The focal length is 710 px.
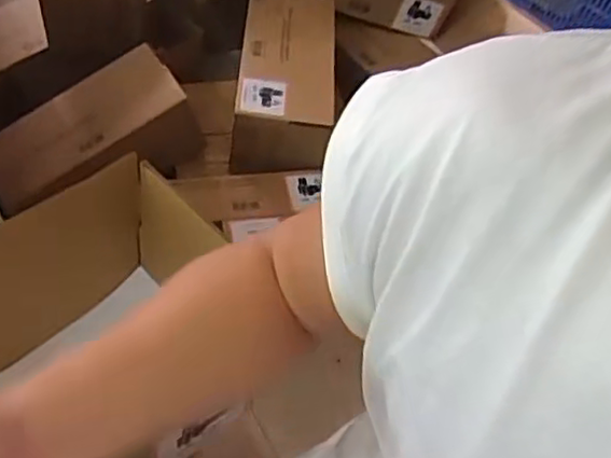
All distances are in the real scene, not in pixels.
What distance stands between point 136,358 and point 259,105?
123.9cm

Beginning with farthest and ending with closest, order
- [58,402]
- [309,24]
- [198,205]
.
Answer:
1. [309,24]
2. [198,205]
3. [58,402]

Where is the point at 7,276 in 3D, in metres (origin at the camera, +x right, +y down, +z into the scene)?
(-0.273, 0.043, 0.621)

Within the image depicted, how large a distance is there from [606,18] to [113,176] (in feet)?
6.594

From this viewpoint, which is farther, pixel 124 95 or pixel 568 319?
pixel 124 95

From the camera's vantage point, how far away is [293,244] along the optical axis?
0.464 m

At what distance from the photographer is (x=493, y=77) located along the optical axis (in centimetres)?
27.1

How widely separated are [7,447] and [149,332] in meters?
0.101

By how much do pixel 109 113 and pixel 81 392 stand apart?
131.2 centimetres

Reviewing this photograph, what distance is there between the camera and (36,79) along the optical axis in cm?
176.9

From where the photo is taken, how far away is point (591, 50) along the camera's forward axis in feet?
0.848

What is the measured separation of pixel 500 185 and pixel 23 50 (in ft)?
5.746

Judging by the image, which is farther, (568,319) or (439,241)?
(439,241)

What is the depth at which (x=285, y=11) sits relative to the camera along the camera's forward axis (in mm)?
1835

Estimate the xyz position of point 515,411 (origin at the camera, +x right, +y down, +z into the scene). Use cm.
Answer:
(7.2, 6.3, 25.3)

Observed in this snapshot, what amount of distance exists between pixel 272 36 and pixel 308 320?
4.687 feet

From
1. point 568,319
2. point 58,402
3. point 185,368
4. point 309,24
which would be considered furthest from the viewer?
point 309,24

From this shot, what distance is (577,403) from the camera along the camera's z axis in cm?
23.8

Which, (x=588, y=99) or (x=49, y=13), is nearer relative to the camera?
(x=588, y=99)

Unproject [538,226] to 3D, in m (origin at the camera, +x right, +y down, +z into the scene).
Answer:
(0.077, -0.001, 0.247)

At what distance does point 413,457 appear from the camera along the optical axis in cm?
29.5

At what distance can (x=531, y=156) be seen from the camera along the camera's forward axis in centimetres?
24.8

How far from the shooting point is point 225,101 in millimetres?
1866
